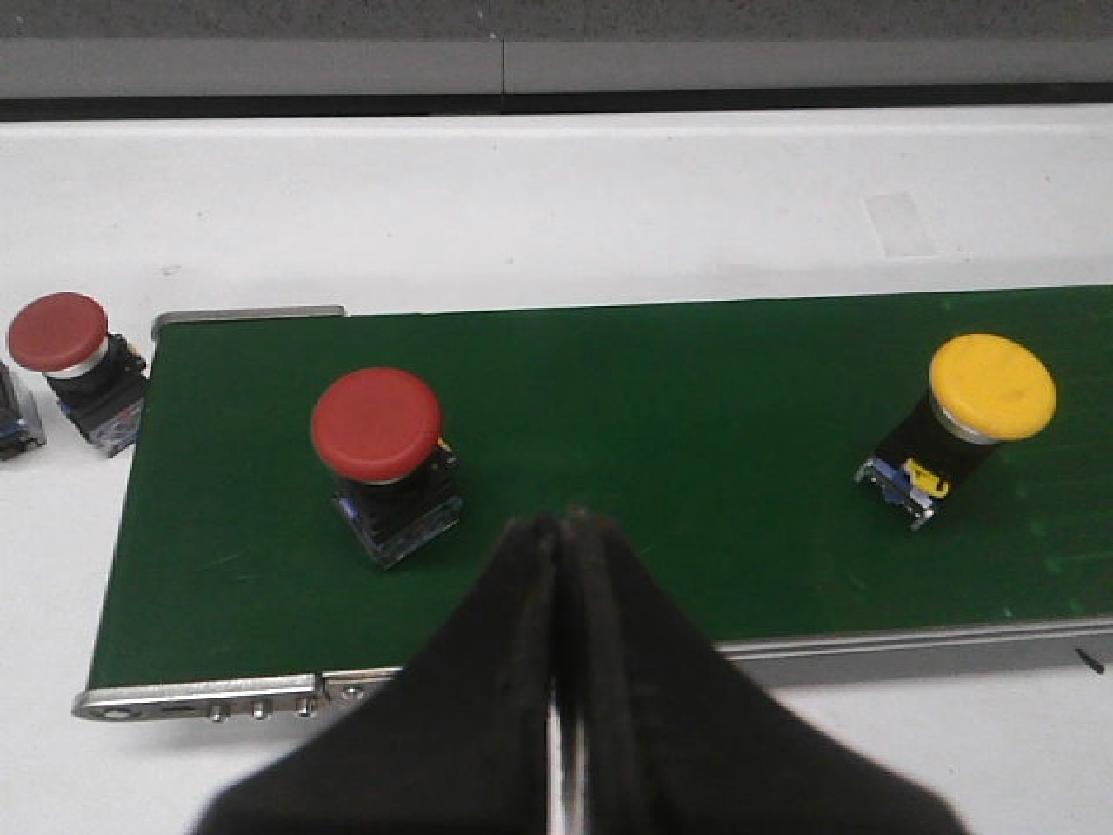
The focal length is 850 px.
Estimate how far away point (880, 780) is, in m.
0.063
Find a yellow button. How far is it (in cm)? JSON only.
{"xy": [992, 383], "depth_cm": 27.4}
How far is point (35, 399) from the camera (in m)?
0.414
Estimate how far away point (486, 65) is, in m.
0.502
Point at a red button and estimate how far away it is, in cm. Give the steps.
Position in the image: (376, 418)
Edge pixels: (312, 425), (440, 425)
Apparent span = 440 - 312 = 128 px
Actual span ≈ 3.9 cm
Depth = focal length · actual span / apparent span = 850 · 3.9 / 128 = 25.9 cm
